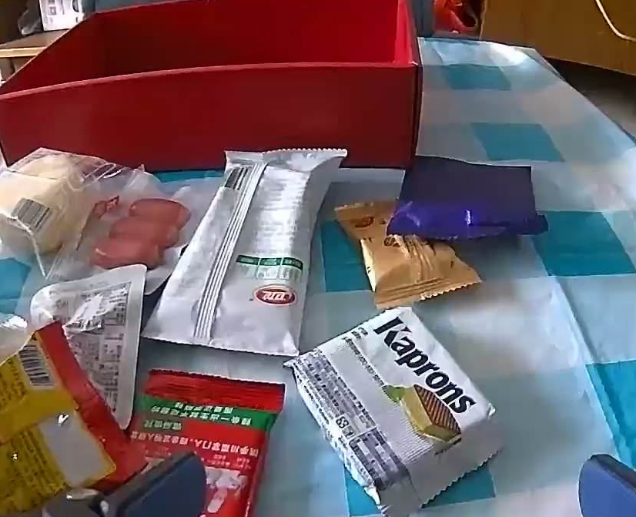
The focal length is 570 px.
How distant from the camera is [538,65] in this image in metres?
0.468

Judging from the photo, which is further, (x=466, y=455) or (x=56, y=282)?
(x=56, y=282)

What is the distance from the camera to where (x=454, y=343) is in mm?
248

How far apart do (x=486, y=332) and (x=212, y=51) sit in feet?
1.189

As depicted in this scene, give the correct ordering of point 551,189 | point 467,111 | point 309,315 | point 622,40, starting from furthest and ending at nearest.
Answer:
point 622,40
point 467,111
point 551,189
point 309,315

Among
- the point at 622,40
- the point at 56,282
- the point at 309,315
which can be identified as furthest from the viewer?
the point at 622,40

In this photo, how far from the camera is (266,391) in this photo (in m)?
0.229

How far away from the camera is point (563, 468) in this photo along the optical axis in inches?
7.88

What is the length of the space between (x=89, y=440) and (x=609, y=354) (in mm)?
229

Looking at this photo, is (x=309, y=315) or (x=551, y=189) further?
(x=551, y=189)

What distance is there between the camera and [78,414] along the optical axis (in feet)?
0.684

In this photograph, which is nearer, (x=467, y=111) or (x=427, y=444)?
(x=427, y=444)

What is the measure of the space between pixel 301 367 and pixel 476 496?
85mm

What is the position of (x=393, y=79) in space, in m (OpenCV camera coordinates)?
(0.041, -0.102, 0.313)

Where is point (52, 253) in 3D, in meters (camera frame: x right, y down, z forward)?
(-0.141, -0.006, 0.281)

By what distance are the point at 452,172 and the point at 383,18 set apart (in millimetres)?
204

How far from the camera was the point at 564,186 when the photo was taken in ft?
1.103

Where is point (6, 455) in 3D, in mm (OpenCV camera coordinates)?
(-122, 70, 187)

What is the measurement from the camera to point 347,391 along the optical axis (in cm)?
21.5

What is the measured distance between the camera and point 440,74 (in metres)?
0.463

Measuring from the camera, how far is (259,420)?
0.218m

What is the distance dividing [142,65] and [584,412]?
46.0 centimetres

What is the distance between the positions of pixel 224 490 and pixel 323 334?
0.086 meters
